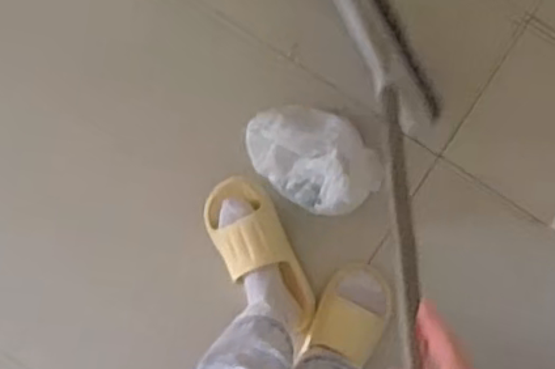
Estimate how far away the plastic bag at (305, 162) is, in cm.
109.1
